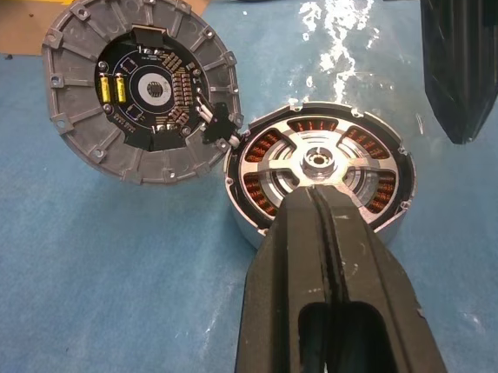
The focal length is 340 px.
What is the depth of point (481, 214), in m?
0.18
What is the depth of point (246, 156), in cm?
17.4
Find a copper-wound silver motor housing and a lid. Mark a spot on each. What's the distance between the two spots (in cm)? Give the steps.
Copper-wound silver motor housing: pixel (315, 143), depth ≈ 17.8 cm
Lid: pixel (142, 81), depth ≈ 16.1 cm
Difference in the image plane ≈ 8.9 cm
Depth difference = 17.8 - 16.1 = 1.7 cm
Total distance = sqrt(difference in the image plane^2 + depth difference^2) = sqrt(8.9^2 + 1.7^2) = 9.1 cm
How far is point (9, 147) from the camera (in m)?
0.23
